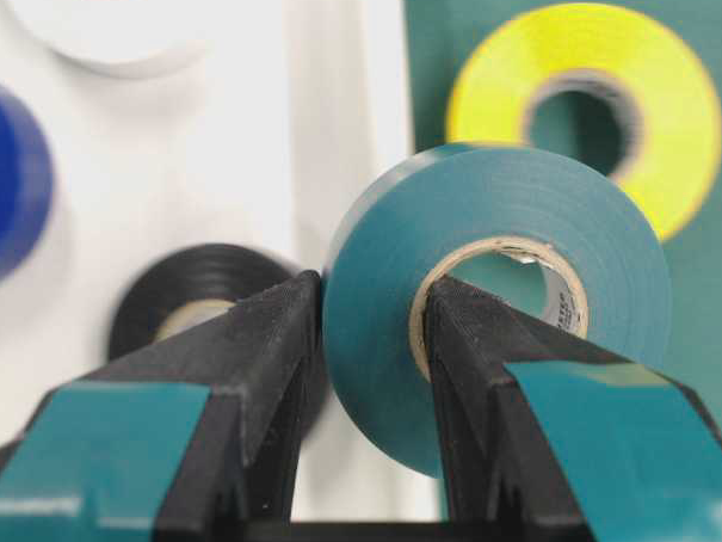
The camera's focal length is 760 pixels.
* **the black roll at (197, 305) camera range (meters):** 0.22
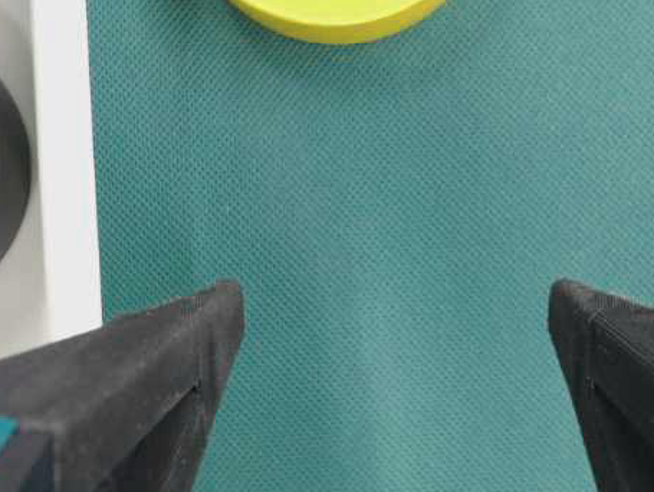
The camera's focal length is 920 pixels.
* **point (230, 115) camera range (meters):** 0.22
